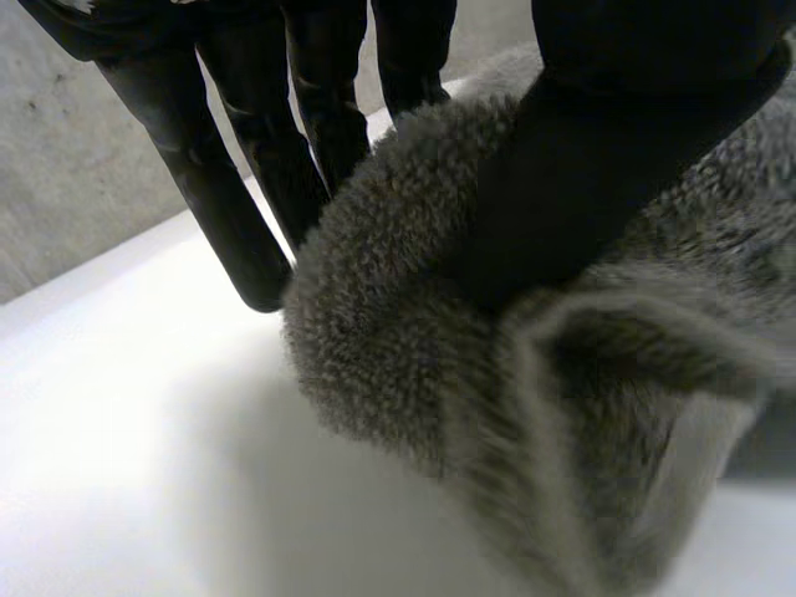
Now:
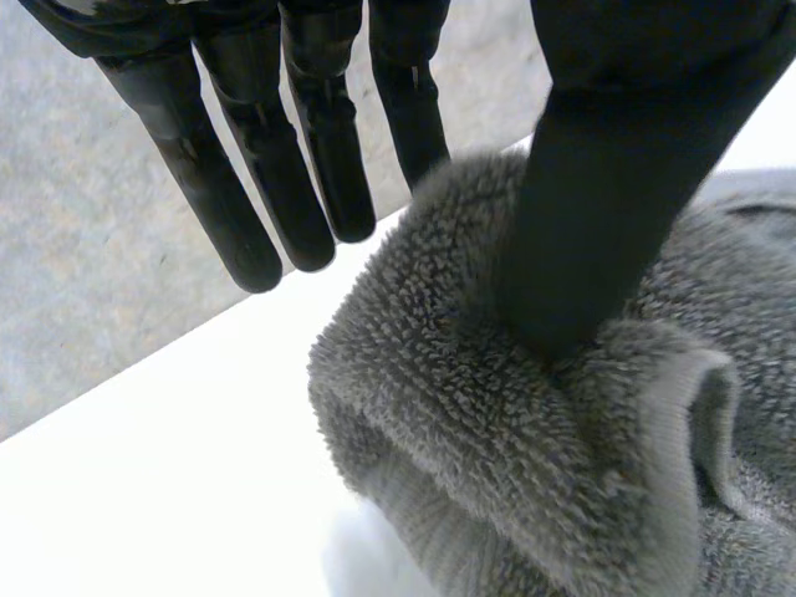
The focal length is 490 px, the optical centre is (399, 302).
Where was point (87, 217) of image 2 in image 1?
out of view
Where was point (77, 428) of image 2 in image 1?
out of view
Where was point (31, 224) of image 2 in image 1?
out of view
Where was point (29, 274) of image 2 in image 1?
out of view
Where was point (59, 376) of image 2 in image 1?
out of view
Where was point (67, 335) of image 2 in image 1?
out of view
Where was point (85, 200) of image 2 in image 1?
out of view
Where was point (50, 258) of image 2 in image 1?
out of view
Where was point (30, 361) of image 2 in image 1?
out of view
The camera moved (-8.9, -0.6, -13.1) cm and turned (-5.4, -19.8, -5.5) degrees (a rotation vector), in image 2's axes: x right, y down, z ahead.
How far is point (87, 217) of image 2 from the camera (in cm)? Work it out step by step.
In image 1: out of view, so can't triangulate
Depth ≈ 57.4 cm
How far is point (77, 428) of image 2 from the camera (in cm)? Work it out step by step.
In image 1: out of view, so can't triangulate
Depth ≈ 54.6 cm
